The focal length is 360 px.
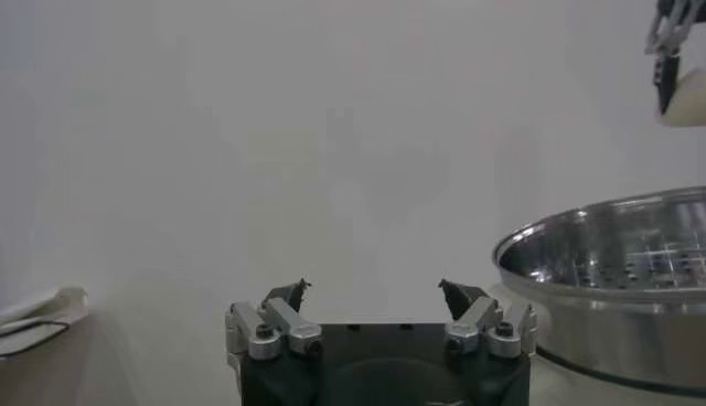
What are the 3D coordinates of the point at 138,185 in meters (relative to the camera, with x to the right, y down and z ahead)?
(-0.379, -0.033, 0.632)

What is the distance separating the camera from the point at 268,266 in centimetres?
65.3

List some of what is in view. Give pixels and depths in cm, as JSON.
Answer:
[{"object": "steamer", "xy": [618, 298], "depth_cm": 25.3}]

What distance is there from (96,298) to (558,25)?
0.951 meters

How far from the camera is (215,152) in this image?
2.055ft

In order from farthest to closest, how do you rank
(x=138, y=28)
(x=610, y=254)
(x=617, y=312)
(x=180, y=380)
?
(x=180, y=380), (x=138, y=28), (x=610, y=254), (x=617, y=312)

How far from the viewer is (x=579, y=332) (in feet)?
0.932

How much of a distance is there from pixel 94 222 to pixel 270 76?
0.406 meters

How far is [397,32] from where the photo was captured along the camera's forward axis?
24.03 inches

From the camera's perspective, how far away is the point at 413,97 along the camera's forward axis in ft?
2.038

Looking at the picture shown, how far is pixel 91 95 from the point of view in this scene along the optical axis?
24.13 inches

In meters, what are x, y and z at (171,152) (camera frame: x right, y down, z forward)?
(-0.318, -0.090, 0.626)

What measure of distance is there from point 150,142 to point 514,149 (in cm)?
63.3

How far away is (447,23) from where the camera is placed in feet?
2.002

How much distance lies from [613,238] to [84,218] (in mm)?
827

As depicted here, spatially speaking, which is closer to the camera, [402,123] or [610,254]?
[610,254]

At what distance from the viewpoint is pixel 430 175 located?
0.636 metres

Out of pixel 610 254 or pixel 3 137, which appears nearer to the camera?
pixel 610 254
